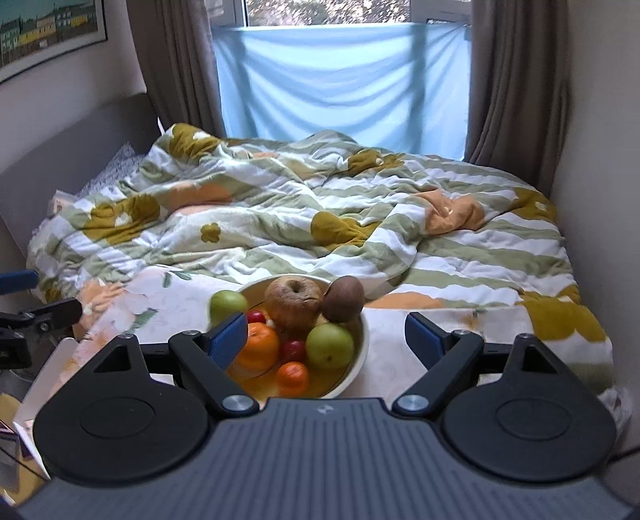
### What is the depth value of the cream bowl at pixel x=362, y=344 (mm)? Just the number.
318

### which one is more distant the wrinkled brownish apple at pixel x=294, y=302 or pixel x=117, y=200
pixel x=117, y=200

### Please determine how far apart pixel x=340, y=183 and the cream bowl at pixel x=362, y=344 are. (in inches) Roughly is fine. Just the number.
31

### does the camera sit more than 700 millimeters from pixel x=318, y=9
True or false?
True

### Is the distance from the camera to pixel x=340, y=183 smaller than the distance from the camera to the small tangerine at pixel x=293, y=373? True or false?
False

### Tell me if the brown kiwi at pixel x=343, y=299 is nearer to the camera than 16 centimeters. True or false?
False

